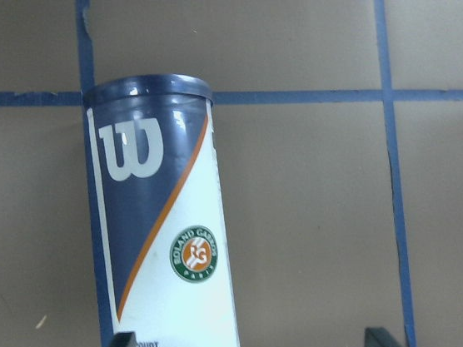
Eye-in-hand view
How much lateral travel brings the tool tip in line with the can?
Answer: 1.7 in to the left
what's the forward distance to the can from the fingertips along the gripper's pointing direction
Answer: 1.8 in
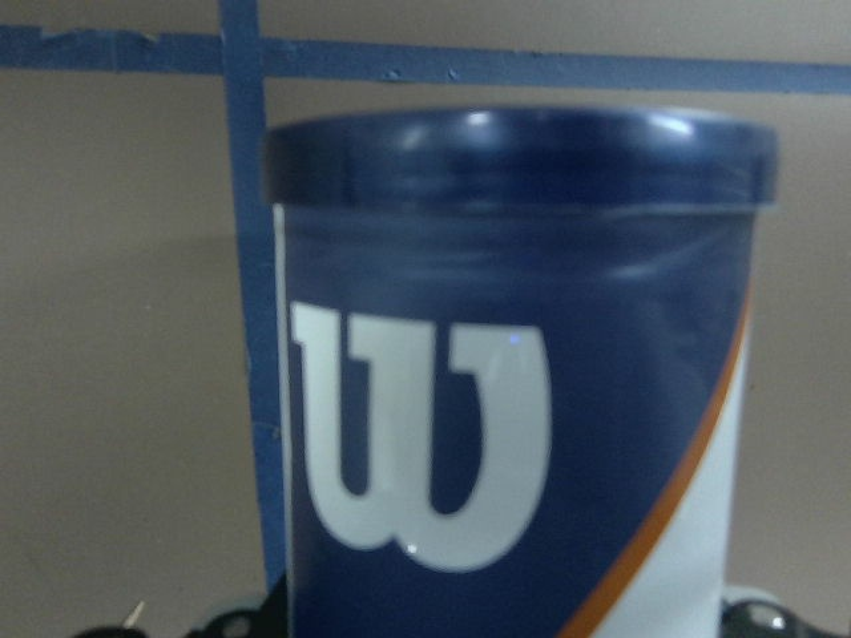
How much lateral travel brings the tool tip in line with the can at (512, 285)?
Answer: 0.5 in to the right
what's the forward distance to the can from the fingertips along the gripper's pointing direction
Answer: 1.0 in
